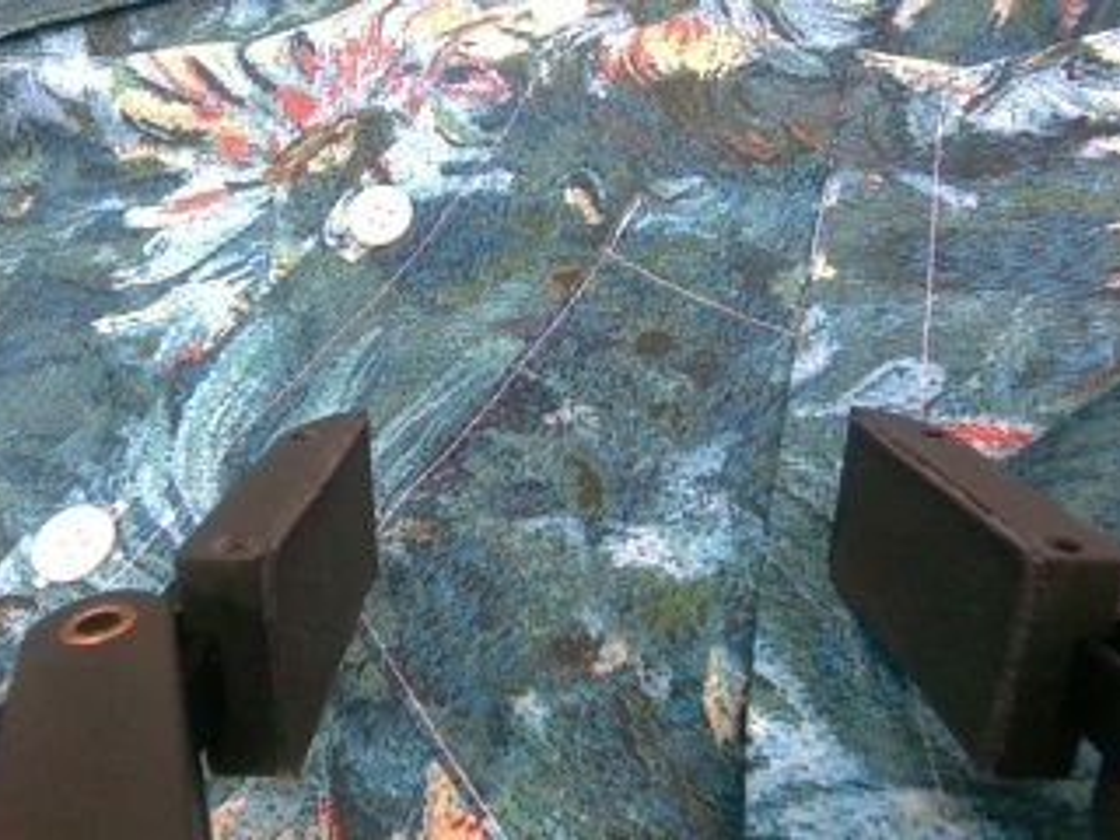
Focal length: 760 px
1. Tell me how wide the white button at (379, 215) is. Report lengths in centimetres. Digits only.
1.3
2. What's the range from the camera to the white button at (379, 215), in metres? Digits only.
0.155
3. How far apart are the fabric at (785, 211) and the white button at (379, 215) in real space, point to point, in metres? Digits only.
0.080
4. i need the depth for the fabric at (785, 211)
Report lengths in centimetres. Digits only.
14.4
